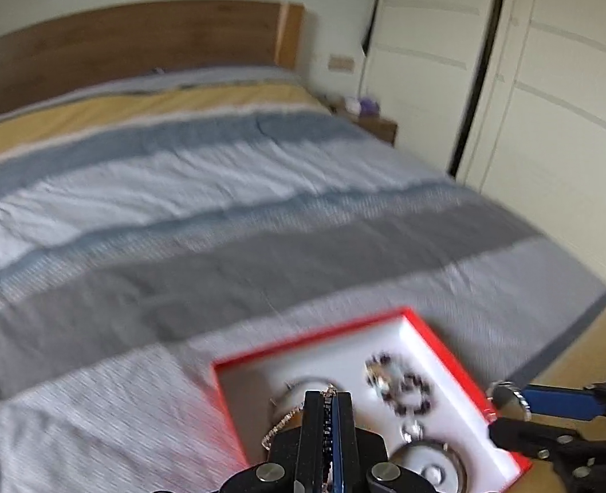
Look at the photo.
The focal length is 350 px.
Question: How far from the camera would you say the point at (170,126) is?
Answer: Approx. 97.6 centimeters

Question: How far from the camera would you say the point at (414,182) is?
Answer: Approx. 75.9 centimeters

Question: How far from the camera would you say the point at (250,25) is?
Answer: Approx. 145.9 centimeters

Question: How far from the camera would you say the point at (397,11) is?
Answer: Approx. 160.0 centimeters

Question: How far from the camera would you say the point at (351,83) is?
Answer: Approx. 197.3 centimeters

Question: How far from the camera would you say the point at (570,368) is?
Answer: Approx. 33.1 centimeters

